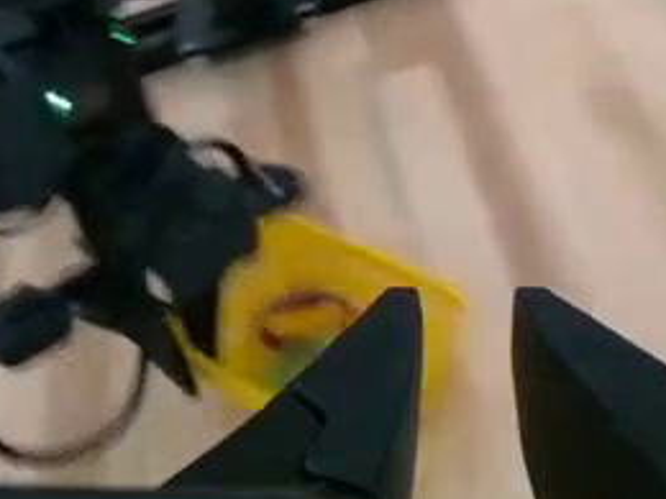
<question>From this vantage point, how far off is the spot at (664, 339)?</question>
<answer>45.4 cm.</answer>
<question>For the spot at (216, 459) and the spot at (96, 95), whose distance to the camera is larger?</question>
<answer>The spot at (96, 95).</answer>
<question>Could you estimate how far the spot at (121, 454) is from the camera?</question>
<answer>51.7 cm.</answer>
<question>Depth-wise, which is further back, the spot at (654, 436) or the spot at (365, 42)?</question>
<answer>The spot at (365, 42).</answer>
